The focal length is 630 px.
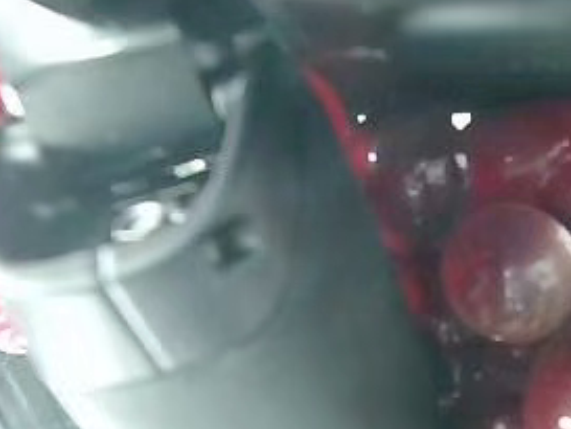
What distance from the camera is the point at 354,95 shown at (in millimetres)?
80

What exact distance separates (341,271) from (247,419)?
17 millimetres

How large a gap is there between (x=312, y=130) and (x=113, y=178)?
0.059 ft

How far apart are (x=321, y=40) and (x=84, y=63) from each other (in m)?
0.020

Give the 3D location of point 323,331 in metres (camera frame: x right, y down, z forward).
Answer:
(0.003, 0.011, 0.059)

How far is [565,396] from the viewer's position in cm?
6.3

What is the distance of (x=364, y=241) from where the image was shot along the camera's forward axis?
63 millimetres

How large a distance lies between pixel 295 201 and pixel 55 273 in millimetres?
20

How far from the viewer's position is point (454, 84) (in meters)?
0.075

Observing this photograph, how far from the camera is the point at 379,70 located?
0.070m

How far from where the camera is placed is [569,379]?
6.4 centimetres

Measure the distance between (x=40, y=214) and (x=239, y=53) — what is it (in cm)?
2.2

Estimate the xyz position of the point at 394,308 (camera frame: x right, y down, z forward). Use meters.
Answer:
(0.011, 0.010, 0.066)

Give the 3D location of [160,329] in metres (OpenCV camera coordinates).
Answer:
(-0.010, 0.010, 0.057)

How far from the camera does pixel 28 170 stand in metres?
0.062

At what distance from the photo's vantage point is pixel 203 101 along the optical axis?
56 millimetres

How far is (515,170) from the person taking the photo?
85mm

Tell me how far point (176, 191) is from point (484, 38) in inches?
1.21
